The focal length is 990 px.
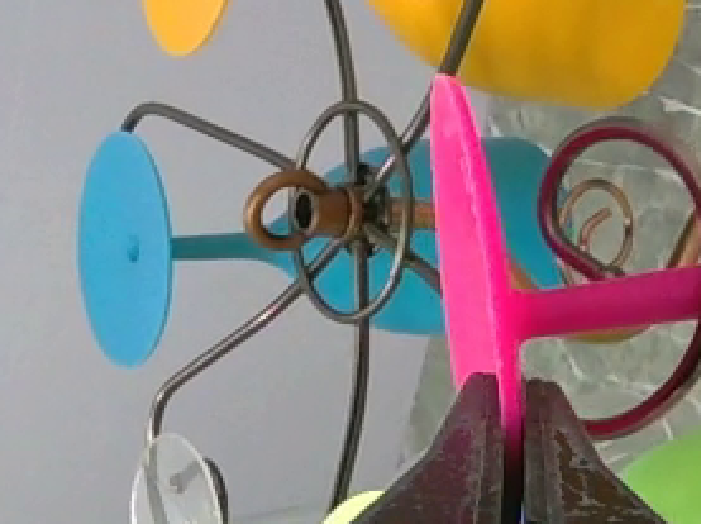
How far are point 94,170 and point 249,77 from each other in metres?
0.280

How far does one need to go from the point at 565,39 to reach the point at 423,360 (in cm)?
45.4

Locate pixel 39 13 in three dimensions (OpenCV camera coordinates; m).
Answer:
(-0.158, -0.129, 0.551)

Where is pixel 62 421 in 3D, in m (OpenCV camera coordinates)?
(-0.173, 0.098, 0.642)

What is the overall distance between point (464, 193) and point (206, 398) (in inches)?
22.15

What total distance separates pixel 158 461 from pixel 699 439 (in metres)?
0.168

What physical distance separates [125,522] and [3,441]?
0.107 m

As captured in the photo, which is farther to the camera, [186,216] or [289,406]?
[289,406]

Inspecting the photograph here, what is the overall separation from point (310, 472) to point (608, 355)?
0.868 ft

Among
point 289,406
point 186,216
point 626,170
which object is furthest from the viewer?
point 289,406

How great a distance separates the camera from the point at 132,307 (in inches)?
13.32

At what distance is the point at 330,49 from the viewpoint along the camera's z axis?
2.093 ft

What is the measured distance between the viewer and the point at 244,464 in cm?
72.3

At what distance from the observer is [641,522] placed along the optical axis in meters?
0.085

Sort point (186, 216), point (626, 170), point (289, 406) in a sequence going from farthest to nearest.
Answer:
1. point (289, 406)
2. point (186, 216)
3. point (626, 170)

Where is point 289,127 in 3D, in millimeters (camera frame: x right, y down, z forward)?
(-36, -84, 644)

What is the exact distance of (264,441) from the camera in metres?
0.724

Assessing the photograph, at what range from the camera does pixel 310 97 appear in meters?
0.643

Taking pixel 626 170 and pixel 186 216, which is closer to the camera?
pixel 626 170

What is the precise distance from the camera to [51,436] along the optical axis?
64.3cm

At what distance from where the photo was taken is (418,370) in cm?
77.1

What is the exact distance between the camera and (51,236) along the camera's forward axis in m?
0.598
